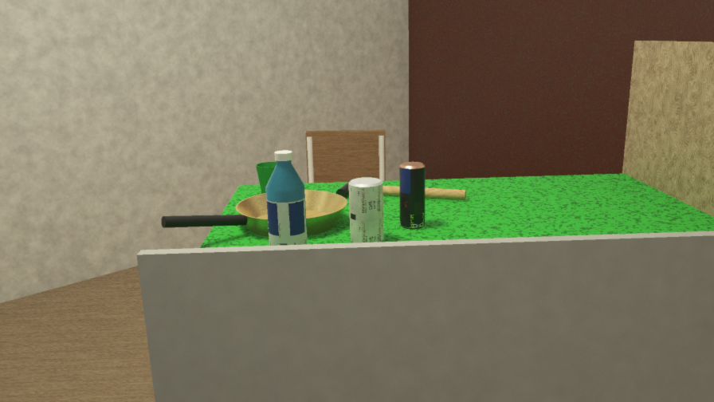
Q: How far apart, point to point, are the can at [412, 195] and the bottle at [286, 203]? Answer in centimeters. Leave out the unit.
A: 31
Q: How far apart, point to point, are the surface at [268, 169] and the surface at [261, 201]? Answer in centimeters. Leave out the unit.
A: 17
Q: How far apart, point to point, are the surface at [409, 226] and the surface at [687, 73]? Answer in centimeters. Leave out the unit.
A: 74
